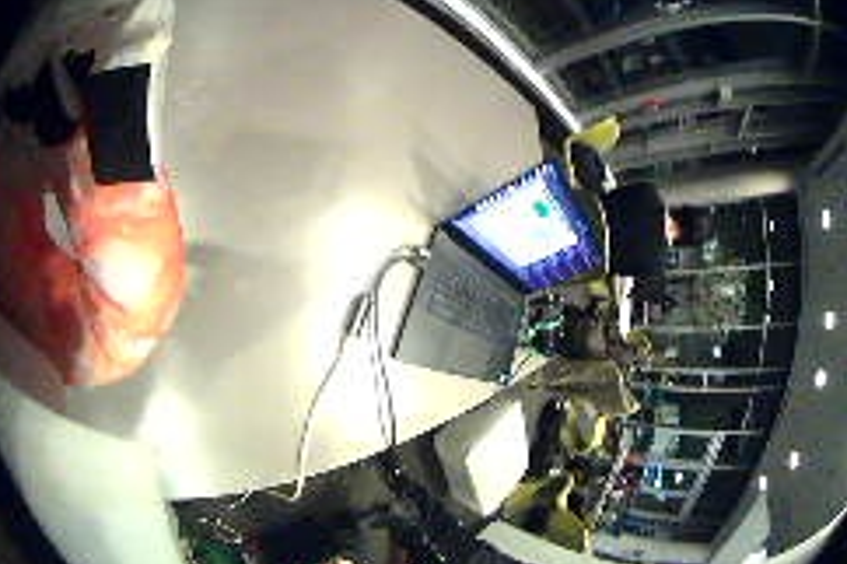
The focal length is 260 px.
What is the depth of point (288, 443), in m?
0.280
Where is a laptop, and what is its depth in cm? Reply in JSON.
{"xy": [519, 239], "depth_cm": 50.4}
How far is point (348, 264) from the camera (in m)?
0.372
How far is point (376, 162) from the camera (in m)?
0.413
